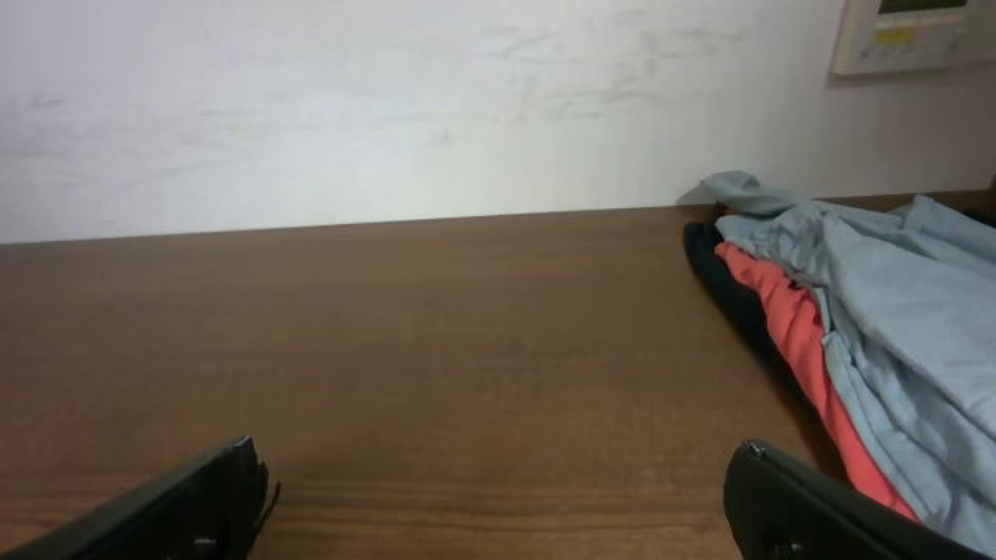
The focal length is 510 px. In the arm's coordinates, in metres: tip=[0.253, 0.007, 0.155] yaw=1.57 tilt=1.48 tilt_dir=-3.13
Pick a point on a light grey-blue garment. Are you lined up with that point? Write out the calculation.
Light grey-blue garment: at (897, 269)
Spot straight below the gripper: below the image
Offset right in the image: about 0.268 m
Offset up in the image: about 0.240 m
Image right, in the arm's axes = (cos(yaw), sin(yaw)) = (cos(1.57), sin(1.57)) = (0.001, 1.000)
Image up, in the arm's axes = (-sin(yaw), cos(yaw)) = (-1.000, 0.001)
Move = offset right * image right + offset up * image up = 0.268 * (0.001, 1.000) + 0.240 * (-1.000, 0.001) = (-0.240, 0.268) m
New position = tip + move = (0.253, 0.007) + (-0.240, 0.268) = (0.013, 0.275) m
Distance to move = sqrt((-0.240)^2 + 0.268^2) = 0.360 m
Lined up (within 0.02 m)? 0.360 >= 0.02, so no
